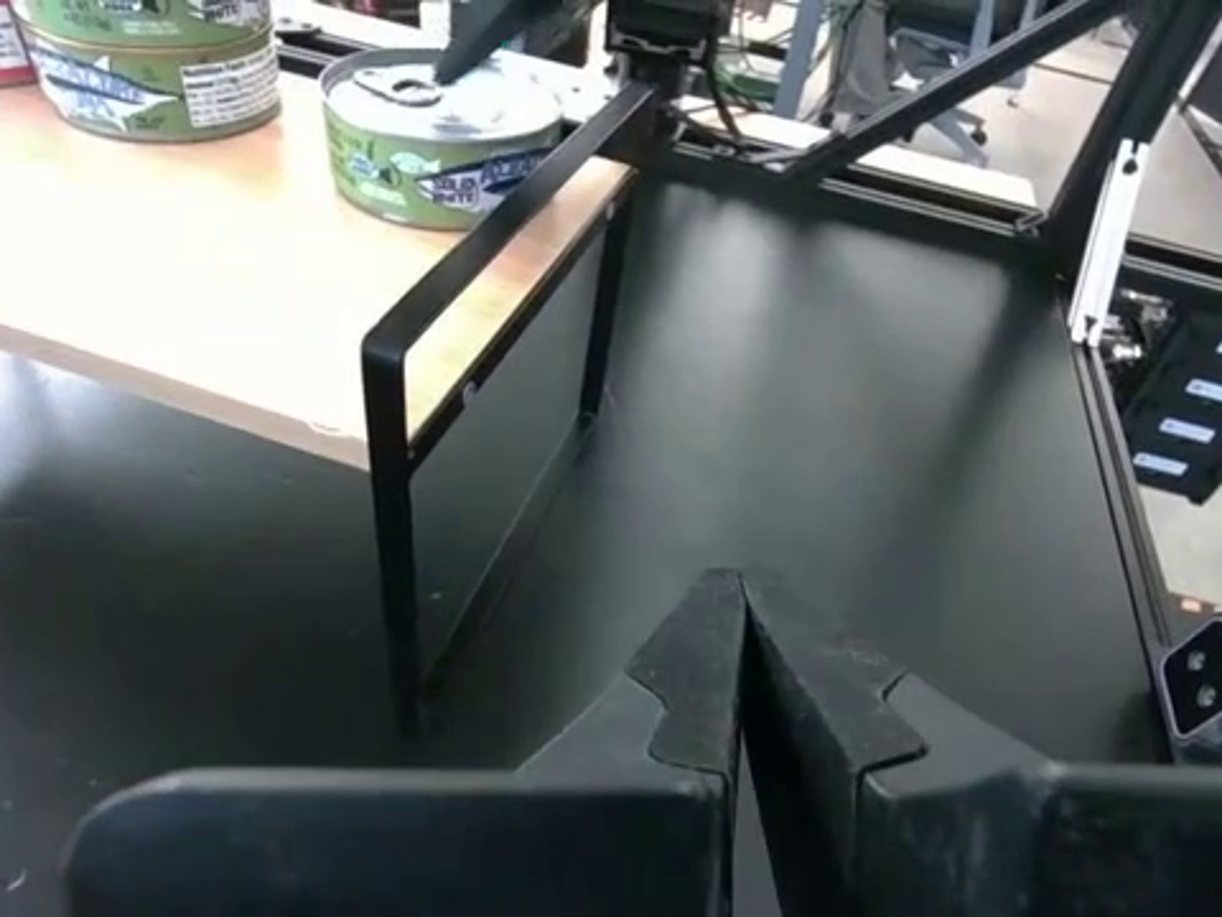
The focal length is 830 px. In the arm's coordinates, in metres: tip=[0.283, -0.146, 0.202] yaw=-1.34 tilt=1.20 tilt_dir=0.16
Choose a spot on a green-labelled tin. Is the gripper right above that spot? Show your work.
Green-labelled tin: at (436, 143)
Where the gripper would land: below the picture
Gap right in the picture ≈ -0.084 m
Gap up in the picture ≈ 0.203 m
Picture right, in the arm's axes = (cos(yaw), sin(yaw)) = (cos(-1.34), sin(-1.34)) = (0.229, -0.973)
Picture up, in the arm's axes = (-sin(yaw), cos(yaw)) = (0.973, 0.229)
Move = gap right × picture right + gap up × picture up = -0.084 × (0.229, -0.973) + 0.203 × (0.973, 0.229) = (0.178, 0.128) m
New position = tip + move = (0.283, -0.146) + (0.178, 0.128) = (0.461, -0.018) m
Length of the move = √(0.178² + 0.128²) = 0.219 m
Lined up (within 0.02 m)? 0.219 ≥ 0.02, so no
